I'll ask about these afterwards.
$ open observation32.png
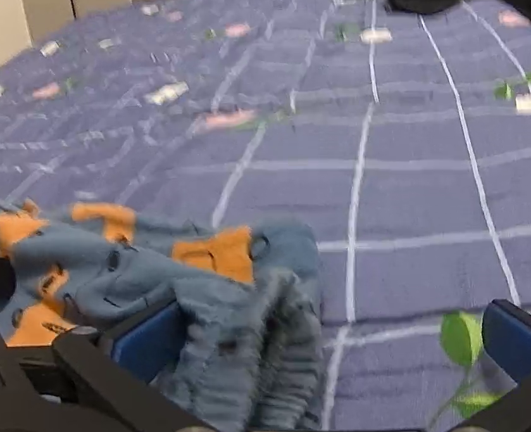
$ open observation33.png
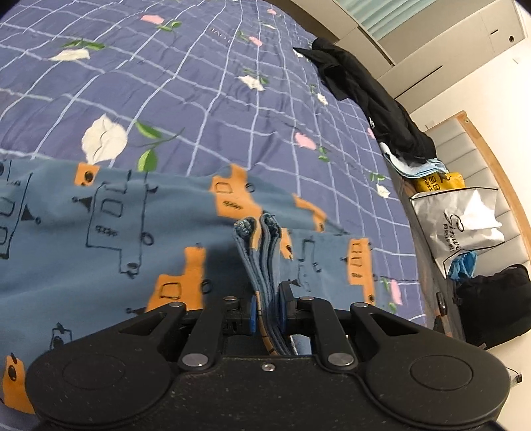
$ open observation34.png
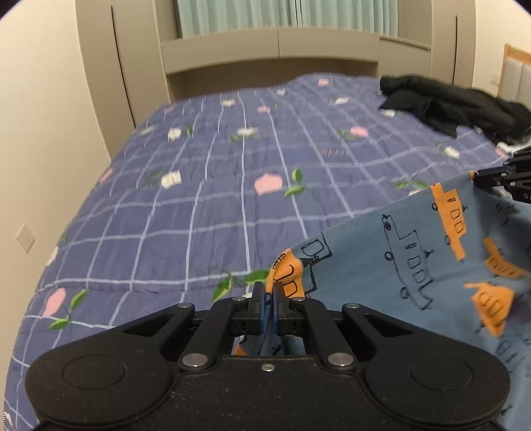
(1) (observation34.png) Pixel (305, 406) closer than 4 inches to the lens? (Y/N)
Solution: Y.
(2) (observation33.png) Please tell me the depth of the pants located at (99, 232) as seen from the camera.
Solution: 5.2 inches.
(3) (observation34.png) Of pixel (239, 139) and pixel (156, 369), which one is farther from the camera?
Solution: Pixel (239, 139).
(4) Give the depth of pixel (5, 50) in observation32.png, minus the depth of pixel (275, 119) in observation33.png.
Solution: 52.2 inches.
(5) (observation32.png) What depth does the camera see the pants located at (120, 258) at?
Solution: 6.9 inches.
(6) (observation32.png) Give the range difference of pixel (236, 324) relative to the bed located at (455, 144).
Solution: -5.5 inches.
